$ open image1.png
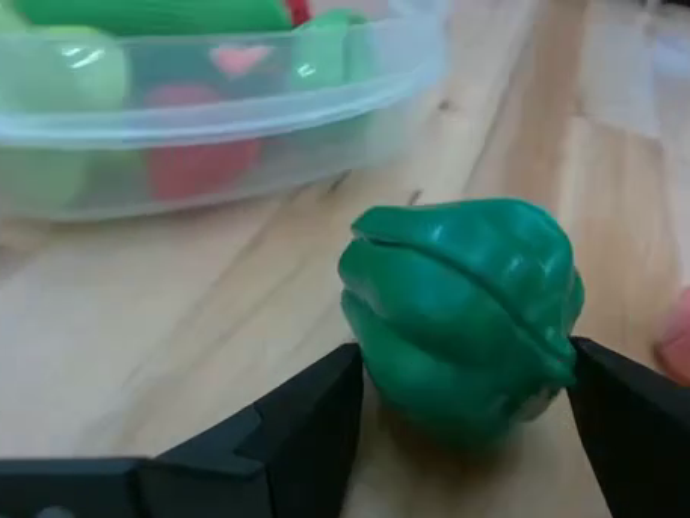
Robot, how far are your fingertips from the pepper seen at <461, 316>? 2.8 cm.
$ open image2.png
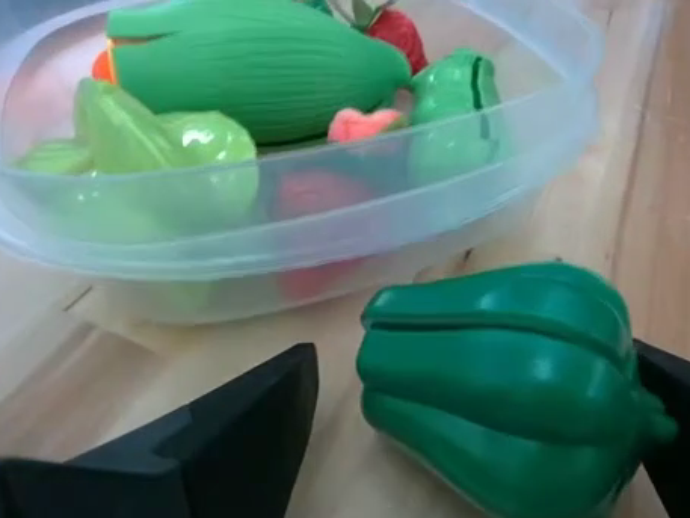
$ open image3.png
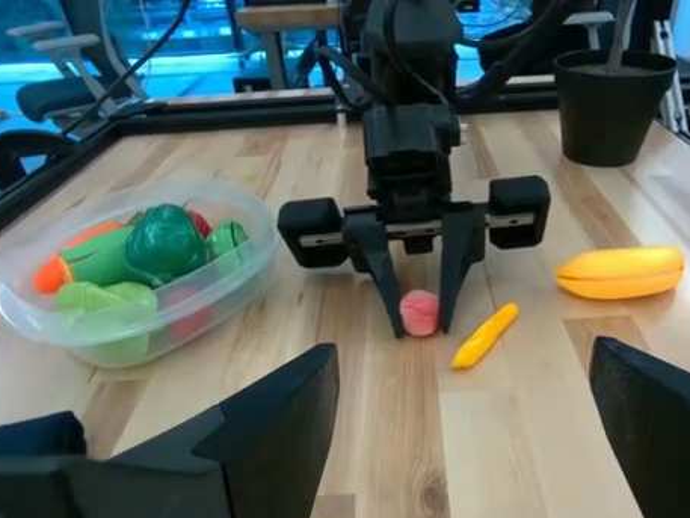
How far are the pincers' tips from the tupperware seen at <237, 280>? 24.1 cm.
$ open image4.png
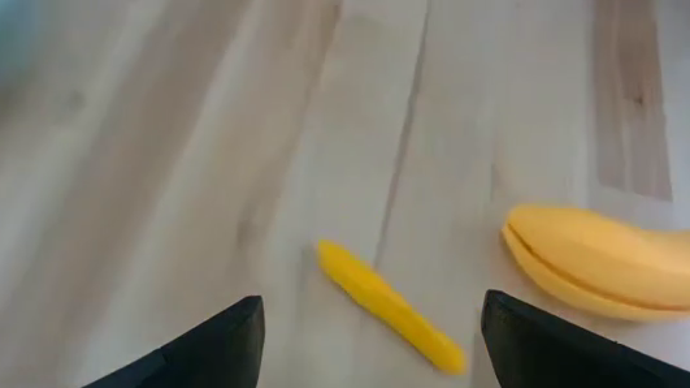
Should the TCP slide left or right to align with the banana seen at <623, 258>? Right.
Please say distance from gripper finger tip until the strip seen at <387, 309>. 4.5 cm.
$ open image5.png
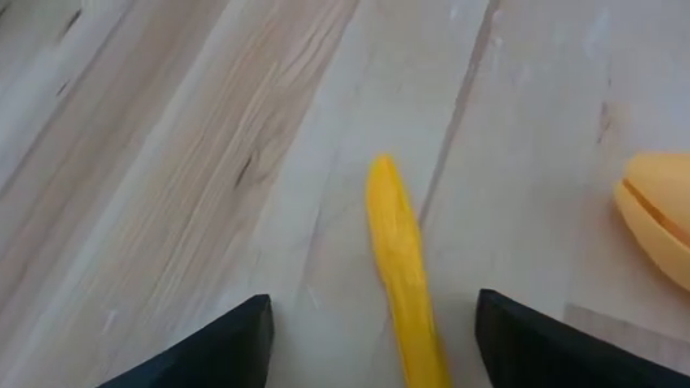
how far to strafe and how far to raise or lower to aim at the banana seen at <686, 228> Right 7.4 cm and up 2.4 cm.
